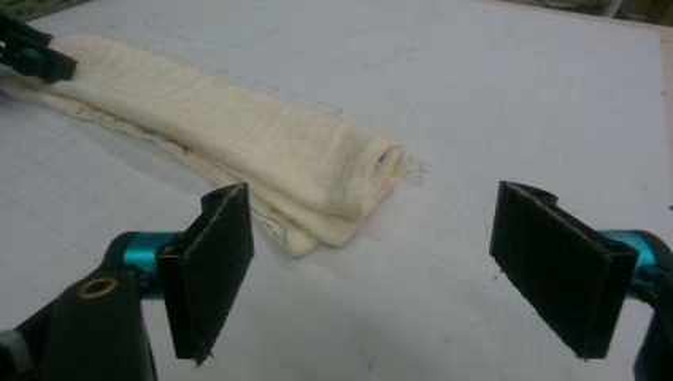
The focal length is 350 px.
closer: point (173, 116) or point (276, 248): Point (276, 248).
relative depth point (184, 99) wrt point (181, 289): 6 inches.
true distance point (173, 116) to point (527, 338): 8 inches.
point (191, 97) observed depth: 9 inches.
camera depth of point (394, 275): 6 inches.
